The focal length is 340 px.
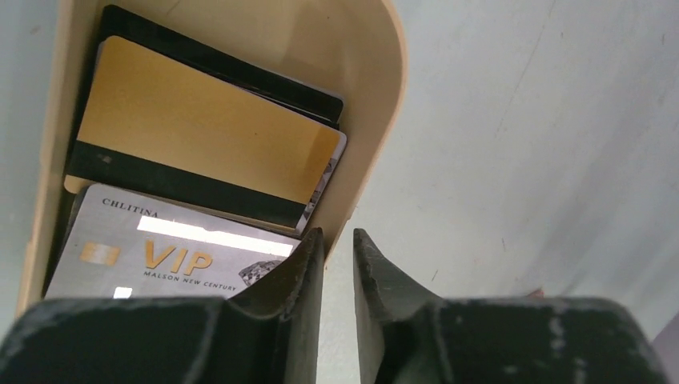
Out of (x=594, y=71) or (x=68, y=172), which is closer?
(x=68, y=172)

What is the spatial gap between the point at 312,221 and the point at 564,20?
0.187 m

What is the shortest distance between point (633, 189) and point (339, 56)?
33.3cm

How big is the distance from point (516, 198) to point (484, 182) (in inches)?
1.69

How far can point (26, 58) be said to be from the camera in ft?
0.373

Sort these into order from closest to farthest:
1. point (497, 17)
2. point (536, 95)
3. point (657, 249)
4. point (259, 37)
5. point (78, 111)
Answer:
1. point (78, 111)
2. point (259, 37)
3. point (497, 17)
4. point (536, 95)
5. point (657, 249)

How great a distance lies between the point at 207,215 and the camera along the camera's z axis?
0.468 feet

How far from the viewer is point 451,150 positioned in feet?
0.685

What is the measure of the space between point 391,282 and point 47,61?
5.29 inches

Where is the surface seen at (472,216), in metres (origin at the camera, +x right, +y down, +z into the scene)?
(0.093, 0.016, 0.245)

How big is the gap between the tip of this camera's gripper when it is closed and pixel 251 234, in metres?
0.039

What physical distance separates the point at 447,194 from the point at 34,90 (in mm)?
209

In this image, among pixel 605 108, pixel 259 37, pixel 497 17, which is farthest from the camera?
pixel 605 108

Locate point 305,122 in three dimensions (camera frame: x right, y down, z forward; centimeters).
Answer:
(-1.5, -3.0, 14.5)

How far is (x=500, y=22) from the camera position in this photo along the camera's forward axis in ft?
0.596

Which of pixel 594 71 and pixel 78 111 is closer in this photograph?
pixel 78 111

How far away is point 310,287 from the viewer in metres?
0.090

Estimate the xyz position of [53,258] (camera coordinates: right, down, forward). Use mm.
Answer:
(-111, 25, 131)

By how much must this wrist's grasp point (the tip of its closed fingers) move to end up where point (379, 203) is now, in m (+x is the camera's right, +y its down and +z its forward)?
(0.024, -0.012, 0.056)

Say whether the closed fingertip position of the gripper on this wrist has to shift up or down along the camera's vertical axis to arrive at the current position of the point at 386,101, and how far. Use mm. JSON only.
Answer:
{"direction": "up", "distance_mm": 58}

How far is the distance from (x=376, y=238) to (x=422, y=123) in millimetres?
76

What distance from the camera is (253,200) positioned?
149 millimetres

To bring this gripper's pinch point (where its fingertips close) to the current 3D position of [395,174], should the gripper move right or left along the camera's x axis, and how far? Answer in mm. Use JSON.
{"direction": "right", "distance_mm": 33}

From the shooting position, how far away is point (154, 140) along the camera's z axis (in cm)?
12.6

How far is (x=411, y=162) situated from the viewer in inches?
7.89

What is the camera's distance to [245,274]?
158mm

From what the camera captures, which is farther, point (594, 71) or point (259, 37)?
point (594, 71)
